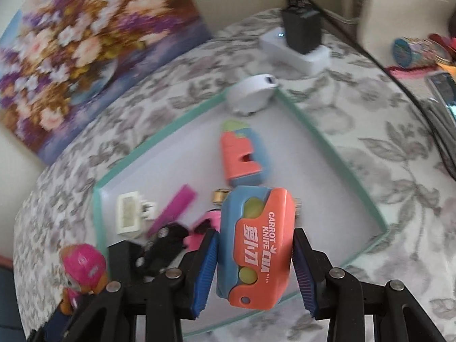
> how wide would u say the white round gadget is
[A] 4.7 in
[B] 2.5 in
B
